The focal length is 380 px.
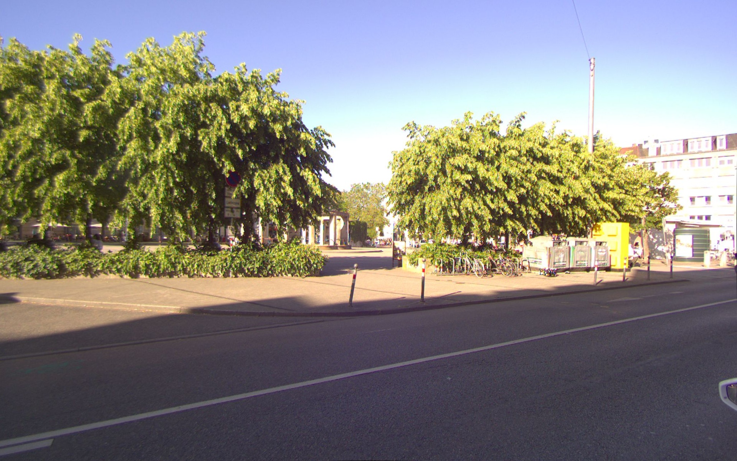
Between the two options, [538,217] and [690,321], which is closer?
[690,321]

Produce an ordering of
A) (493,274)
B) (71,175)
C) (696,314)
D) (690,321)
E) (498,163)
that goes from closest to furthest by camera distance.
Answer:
1. (690,321)
2. (696,314)
3. (71,175)
4. (493,274)
5. (498,163)

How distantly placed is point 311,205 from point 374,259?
25.7ft

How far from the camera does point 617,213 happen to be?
832 inches

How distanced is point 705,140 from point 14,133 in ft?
289

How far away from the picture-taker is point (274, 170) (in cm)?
1337

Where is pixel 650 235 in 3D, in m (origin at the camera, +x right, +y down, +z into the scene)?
(27.41, 0.18, 37.04)

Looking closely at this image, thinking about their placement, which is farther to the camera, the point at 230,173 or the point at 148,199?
the point at 230,173

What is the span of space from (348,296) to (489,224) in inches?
383

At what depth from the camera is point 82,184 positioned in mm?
11352

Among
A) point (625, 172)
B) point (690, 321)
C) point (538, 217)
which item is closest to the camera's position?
point (690, 321)

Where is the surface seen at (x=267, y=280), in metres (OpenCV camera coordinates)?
(-3.34, 1.45, 12.13)

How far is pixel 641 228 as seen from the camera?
31.3 metres

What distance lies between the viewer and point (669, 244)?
107 feet

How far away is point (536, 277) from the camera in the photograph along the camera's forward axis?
1448cm

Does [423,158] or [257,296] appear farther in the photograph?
[423,158]

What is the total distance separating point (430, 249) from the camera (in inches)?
632

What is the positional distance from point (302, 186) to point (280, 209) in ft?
3.90

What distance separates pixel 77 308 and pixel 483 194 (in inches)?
555

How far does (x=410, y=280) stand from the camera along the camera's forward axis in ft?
43.2

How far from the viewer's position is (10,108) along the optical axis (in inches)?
427

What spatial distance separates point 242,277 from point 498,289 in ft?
27.5

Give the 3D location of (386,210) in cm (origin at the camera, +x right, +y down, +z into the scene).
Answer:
(72, -102, 1770)
